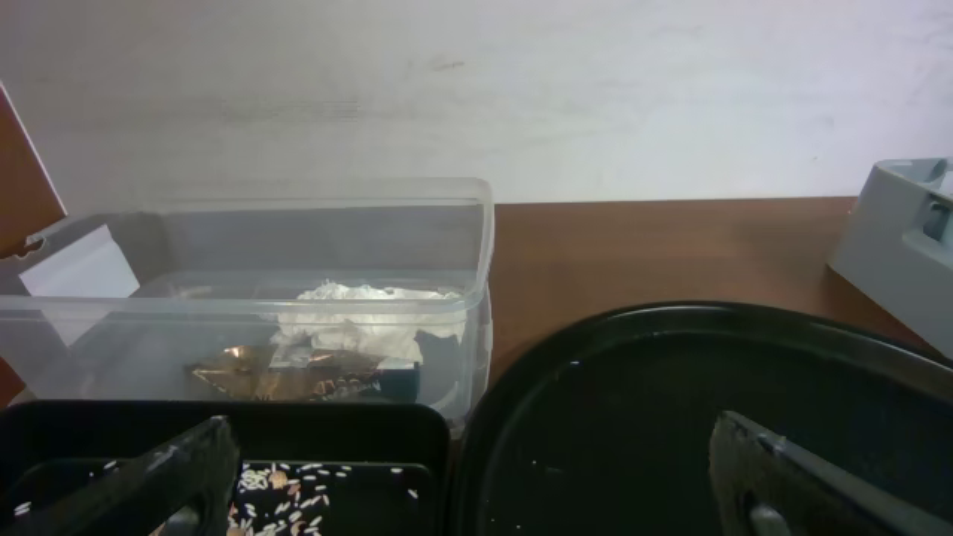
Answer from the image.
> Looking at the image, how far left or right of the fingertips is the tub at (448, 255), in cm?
Something like 2.7 centimetres left.
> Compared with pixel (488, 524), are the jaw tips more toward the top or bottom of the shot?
The jaw tips are nearer the top of the shot than pixel (488, 524).
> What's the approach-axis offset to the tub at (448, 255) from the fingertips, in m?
The tub at (448, 255) is 0.334 metres ahead.
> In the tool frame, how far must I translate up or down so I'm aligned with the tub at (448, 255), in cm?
Shift 11.2 centimetres down.
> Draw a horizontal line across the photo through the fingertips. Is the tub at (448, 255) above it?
Yes.
